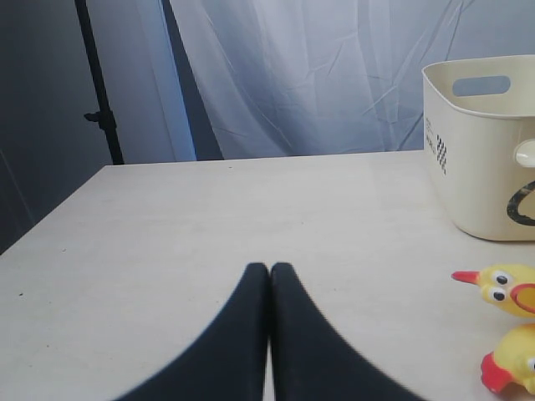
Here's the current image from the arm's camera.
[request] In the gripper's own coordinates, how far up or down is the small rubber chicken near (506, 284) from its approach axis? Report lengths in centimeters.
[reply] 9.4 down
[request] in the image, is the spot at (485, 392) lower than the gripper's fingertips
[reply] yes
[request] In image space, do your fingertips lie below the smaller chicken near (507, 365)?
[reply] no
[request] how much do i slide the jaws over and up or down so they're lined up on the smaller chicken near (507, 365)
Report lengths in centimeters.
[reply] 16.3 to the right, then 14.5 down
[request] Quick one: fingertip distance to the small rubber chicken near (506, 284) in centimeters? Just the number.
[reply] 23.5
